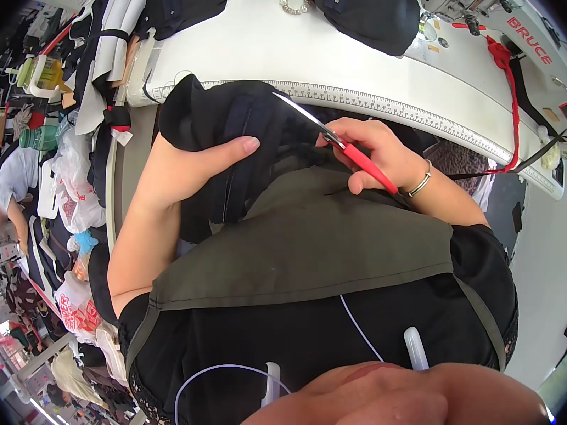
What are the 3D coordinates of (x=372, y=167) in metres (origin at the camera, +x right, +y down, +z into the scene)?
(0.091, -0.046, 0.207)

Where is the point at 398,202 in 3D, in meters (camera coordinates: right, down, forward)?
(0.184, -0.017, 0.317)

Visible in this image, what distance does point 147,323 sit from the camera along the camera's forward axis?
0.547 feet

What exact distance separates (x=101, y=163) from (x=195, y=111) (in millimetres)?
393

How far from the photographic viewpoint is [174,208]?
207 mm

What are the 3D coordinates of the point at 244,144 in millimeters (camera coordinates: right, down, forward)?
(-32, -56, 173)

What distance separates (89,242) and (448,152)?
1383 mm

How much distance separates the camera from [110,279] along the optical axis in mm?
227

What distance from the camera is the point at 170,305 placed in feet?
0.599

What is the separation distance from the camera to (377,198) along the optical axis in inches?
12.60

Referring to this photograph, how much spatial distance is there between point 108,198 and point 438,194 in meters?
0.603

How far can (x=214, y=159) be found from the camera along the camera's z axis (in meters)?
0.167

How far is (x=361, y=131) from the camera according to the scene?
20.2 cm

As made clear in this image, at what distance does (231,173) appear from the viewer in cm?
19.8

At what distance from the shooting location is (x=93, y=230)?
44.1 centimetres
